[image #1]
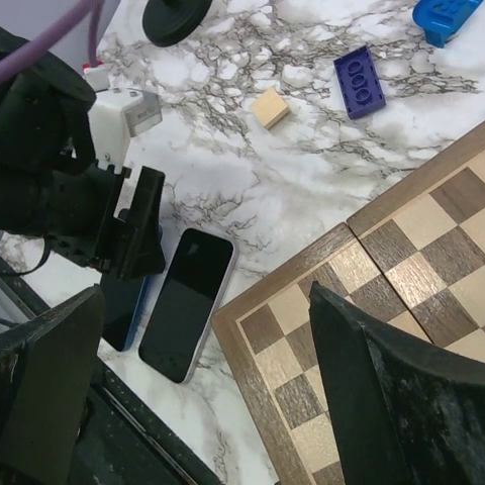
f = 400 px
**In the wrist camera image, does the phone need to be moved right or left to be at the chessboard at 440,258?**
right

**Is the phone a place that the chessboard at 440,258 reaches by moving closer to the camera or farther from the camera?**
farther

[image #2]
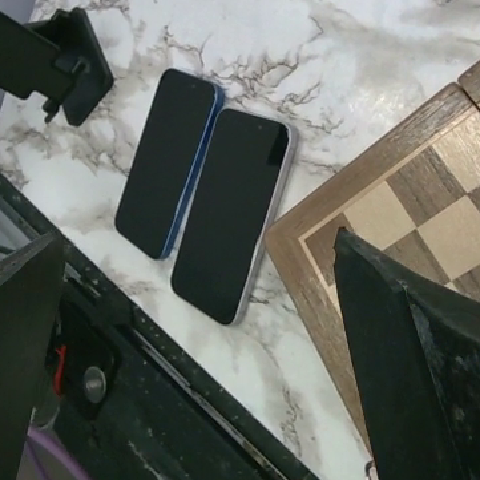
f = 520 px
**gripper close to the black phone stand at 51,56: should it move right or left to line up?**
left

